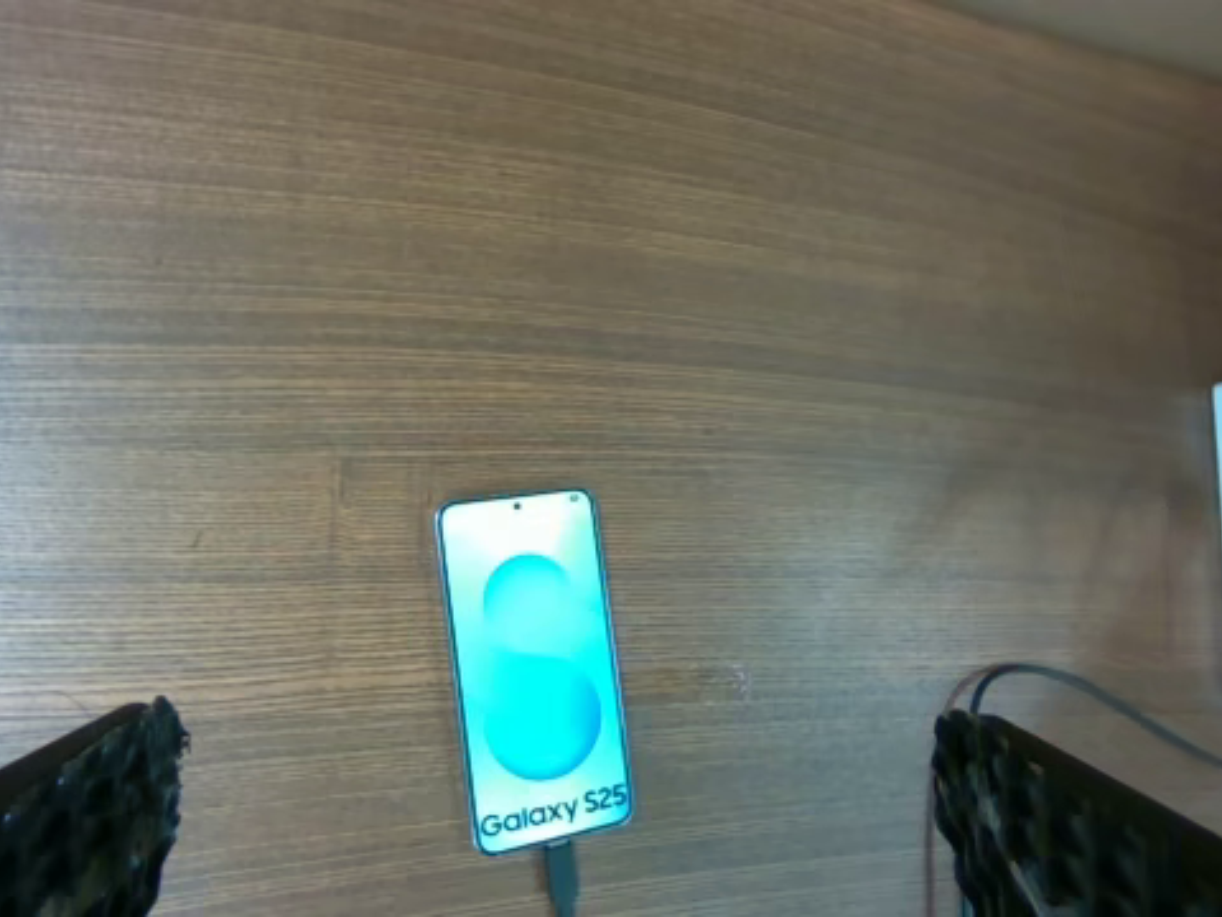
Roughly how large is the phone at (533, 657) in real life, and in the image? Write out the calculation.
True size ≈ 14.2 cm
Endpoints: (514, 497), (555, 839)
Size in pixels = √((555 - 514)² + (839 - 497)²) = 344 px
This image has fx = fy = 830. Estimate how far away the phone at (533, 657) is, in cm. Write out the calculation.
Distance from the camera = focal length · true size / size in pixels = 830 · 14.2 / 344 = 34.3 cm
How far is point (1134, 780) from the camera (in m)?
0.456
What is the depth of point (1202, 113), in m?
0.543
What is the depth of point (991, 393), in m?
0.454
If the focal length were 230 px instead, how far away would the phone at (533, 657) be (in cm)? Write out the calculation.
Distance from the camera = focal length · true size / size in pixels = 230 · 14.2 / 344 = 9.5 cm
